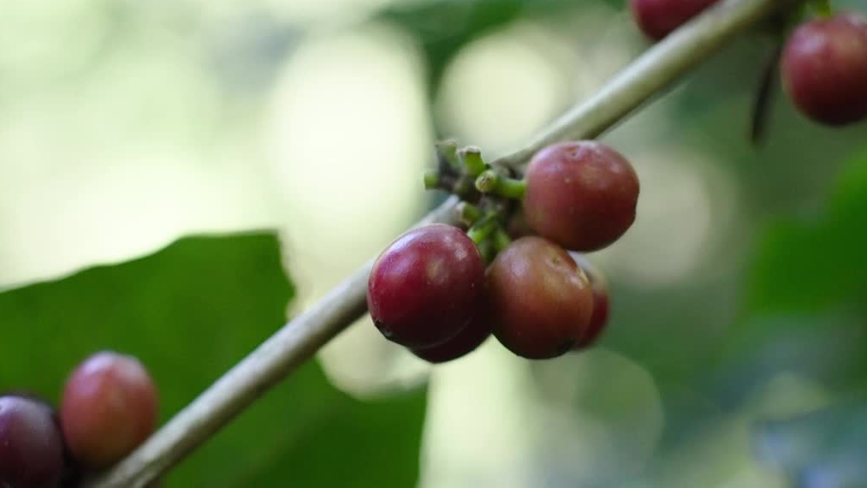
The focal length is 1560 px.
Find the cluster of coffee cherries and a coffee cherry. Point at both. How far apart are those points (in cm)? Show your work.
Cluster of coffee cherries: at (508, 254), depth ~ 17.3 cm
Coffee cherry: at (426, 286), depth ~ 16.3 cm
Gap in the image plane ~ 0.9 cm
Depth gap = 17.3 - 16.3 = 1.0 cm
Straight-line distance = sqrt(gap in the image plane**2 + depth gap**2) = sqrt(0.9**2 + 1.0**2) = 1.3 cm
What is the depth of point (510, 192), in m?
0.178
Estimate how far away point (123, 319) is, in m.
0.219
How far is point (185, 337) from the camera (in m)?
0.224
